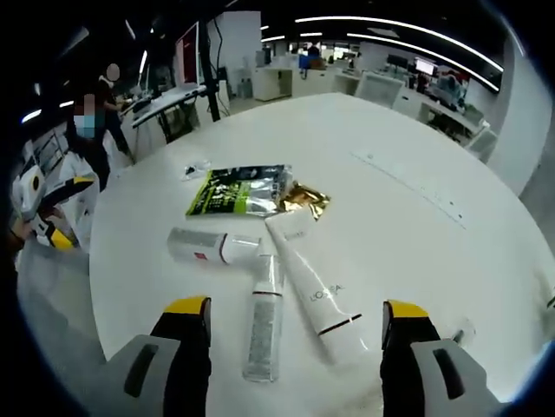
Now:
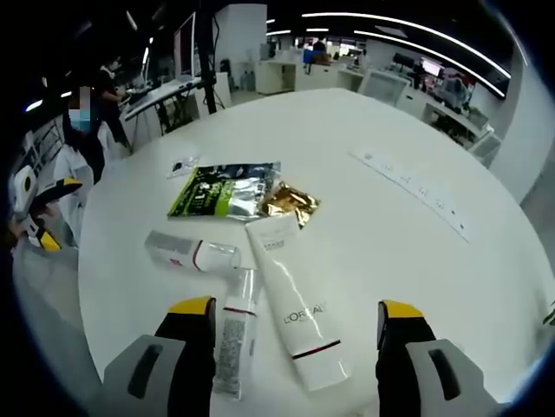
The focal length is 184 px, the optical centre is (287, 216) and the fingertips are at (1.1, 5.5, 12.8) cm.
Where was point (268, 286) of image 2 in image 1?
[292, 271]
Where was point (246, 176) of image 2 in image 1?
[260, 177]
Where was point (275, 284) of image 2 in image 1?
[298, 268]
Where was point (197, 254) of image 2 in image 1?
[223, 246]
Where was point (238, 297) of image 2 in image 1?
[266, 281]
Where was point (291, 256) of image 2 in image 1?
[312, 245]
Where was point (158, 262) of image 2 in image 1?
[179, 258]
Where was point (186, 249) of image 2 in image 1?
[211, 243]
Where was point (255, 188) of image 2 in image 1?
[270, 187]
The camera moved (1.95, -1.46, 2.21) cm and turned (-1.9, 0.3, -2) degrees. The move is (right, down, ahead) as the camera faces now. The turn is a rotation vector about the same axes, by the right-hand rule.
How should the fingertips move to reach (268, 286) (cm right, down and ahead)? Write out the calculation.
In image 1: (292, 271)
Lens distortion: small
Without the rotation = (292, 271) rotated by (1.9, -0.3, 2) degrees = (289, 265)
Shift in x = 289 - 268 = 21 px
Pixels from centre = 289 - 287 = 2 px
Depth = (focal length * move right - pixels from centre * move ahead) / shift = (184 * 1.95 - 2 * 2.21) / 21 = (358.8 - 4.42) / 21 = 354.38 / 21 = 16.9 cm
Right of the camera: about -1.9 cm
Down from the camera: about 6.8 cm
Offset = (right, down, depth) - fingertips = (-1.9, 6.8, 16.9) - (1.1, 5.5, 12.8) = (-3.0, 1.3, 4.1) cm
Between the fingers? no
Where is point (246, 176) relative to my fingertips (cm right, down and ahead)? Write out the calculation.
In image 1: (260, 177)
Lens distortion: too large to triangulate
Depth: about 27.4 cm
Right of the camera: about -6.3 cm
Down from the camera: about -6.1 cm
Offset = (right, down, depth) - fingertips = (-6.3, -6.1, 27.4) - (1.1, 5.5, 12.8) = (-7.4, -11.6, 14.6) cm
Between the fingers? no
